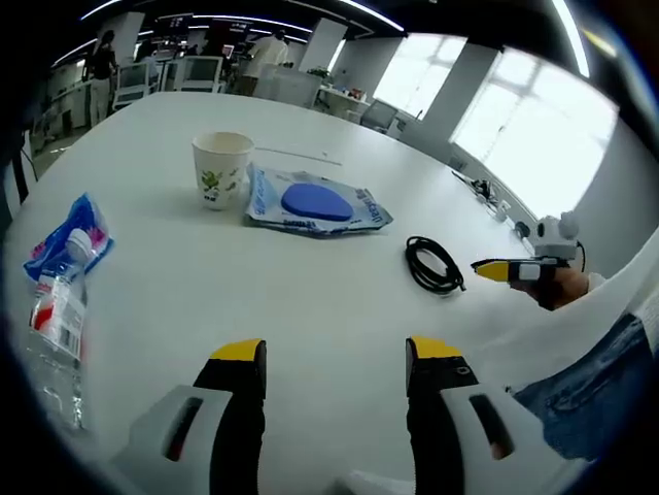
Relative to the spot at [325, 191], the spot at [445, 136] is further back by 202.6 centimetres.
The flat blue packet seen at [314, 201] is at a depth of 30.9 centimetres.
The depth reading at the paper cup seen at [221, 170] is 20.0 centimetres.
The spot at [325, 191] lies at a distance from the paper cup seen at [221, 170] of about 17.6 centimetres.
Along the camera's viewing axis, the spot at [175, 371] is 10.9 centimetres out.
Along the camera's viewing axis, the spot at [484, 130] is 189.3 centimetres out.
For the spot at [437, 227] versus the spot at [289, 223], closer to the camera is the spot at [289, 223].
